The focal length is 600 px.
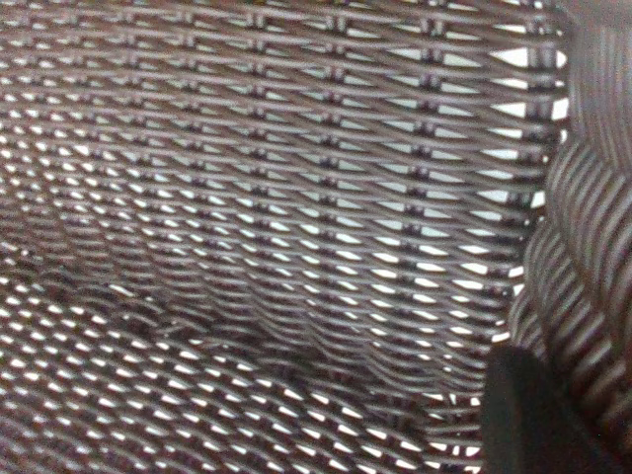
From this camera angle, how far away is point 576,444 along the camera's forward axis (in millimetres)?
89

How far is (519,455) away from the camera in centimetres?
8.7

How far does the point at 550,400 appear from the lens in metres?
0.101

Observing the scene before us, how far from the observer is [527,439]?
0.090 m

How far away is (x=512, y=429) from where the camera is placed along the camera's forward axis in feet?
0.312

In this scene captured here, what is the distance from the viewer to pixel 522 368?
4.40 inches

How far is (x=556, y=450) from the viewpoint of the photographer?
0.288ft

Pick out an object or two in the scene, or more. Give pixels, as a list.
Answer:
- open-weave wall [276,216]
